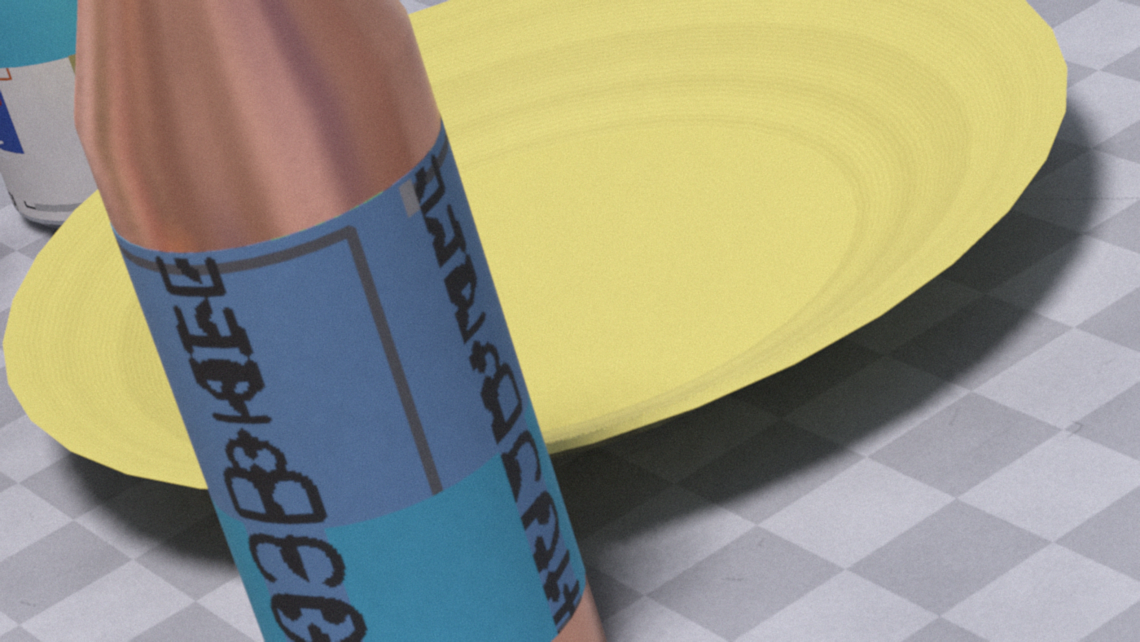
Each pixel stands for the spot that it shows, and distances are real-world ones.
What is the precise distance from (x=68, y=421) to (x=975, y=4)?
0.188m

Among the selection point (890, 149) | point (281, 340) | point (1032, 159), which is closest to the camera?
point (281, 340)

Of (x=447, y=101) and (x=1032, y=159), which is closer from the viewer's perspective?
(x=1032, y=159)

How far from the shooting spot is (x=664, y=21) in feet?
2.376

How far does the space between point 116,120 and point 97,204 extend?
0.695ft

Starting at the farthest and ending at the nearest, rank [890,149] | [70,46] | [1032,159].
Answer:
[70,46], [890,149], [1032,159]

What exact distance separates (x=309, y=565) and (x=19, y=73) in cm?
23.7

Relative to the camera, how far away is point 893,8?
693mm

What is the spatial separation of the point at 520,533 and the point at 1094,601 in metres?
0.086

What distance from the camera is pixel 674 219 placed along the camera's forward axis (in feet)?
2.202

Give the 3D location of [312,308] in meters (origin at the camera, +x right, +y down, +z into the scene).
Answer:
(-0.036, -0.002, 0.498)

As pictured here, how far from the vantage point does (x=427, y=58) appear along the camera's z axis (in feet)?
2.409

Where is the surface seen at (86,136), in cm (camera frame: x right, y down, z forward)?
(-6.7, -2.6, 49.9)

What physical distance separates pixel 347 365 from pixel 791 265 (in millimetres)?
158

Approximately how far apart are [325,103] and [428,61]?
0.812ft

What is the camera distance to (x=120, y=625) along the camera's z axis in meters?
0.603

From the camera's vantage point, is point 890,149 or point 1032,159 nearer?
point 1032,159

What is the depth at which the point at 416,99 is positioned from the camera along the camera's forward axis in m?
0.502

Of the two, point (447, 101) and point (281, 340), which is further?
point (447, 101)

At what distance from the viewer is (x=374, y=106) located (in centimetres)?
49.3

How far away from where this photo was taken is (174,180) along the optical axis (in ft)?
1.608

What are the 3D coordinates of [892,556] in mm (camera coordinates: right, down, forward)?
(50, 37, 558)

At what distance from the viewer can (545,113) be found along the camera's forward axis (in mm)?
720
